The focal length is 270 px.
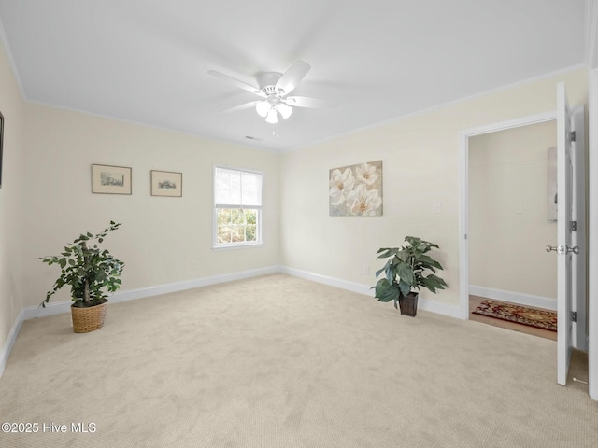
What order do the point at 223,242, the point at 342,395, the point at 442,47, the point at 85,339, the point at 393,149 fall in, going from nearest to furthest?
the point at 342,395 → the point at 442,47 → the point at 85,339 → the point at 393,149 → the point at 223,242

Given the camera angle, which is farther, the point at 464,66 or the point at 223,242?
the point at 223,242

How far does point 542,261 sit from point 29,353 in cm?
566

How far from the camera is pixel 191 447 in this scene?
1.35m

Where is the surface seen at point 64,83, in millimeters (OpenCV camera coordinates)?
(-2354, -1409, 2686)

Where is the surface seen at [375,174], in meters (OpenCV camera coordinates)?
(1.11, -0.73, 3.90)

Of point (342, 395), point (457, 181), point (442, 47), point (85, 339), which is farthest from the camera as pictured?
point (457, 181)

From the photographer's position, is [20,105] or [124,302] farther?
[124,302]

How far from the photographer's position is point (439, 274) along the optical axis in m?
3.22

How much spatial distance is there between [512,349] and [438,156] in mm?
2142

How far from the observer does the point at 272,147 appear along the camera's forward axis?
5.24 m

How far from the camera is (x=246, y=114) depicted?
3527mm

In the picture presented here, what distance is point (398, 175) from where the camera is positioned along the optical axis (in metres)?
3.65

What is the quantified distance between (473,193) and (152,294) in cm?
504

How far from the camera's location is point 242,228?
5.09m

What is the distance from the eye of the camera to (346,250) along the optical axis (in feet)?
14.2

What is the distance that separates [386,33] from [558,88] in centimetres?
122

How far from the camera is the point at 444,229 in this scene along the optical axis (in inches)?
126

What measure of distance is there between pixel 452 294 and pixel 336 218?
1996 millimetres

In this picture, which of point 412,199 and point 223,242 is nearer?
point 412,199

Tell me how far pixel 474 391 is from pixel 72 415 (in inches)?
98.6

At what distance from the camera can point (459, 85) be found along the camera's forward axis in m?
2.74

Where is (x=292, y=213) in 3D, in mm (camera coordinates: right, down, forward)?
(-120, -212, 5297)
